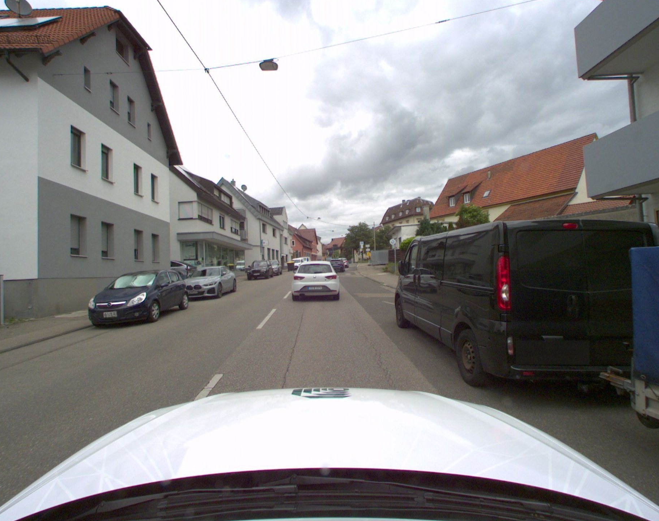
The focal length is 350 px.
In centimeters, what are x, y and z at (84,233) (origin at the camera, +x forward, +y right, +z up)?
(1297, -936, 101)

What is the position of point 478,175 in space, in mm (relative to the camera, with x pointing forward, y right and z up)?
(49509, 20580, 11695)

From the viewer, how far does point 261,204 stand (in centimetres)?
4975

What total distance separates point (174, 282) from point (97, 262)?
15.4 ft

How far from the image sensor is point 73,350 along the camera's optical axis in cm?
678

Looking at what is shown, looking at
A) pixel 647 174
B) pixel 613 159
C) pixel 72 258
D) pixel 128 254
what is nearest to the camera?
pixel 647 174

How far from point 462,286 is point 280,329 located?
13.8ft

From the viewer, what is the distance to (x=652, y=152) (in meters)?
6.47

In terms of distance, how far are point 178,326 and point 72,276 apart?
6.49 meters

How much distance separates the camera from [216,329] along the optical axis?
7.78 meters

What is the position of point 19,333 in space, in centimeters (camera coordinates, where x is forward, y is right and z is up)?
(854, -781, -182)

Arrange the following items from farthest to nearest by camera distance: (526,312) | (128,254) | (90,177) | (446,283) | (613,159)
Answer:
1. (128,254)
2. (90,177)
3. (613,159)
4. (446,283)
5. (526,312)

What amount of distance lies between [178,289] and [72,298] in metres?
4.11

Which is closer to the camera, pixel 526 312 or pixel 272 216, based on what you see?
pixel 526 312

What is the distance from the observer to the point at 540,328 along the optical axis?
12.0 feet

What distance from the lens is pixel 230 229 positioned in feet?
118

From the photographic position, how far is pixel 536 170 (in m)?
41.1

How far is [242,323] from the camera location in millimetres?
8299

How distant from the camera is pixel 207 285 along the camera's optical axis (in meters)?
15.2

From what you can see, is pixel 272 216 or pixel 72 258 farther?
pixel 272 216

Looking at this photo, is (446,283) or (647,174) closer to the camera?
(446,283)

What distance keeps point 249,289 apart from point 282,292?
3235 mm

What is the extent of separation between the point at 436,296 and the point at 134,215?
1592cm
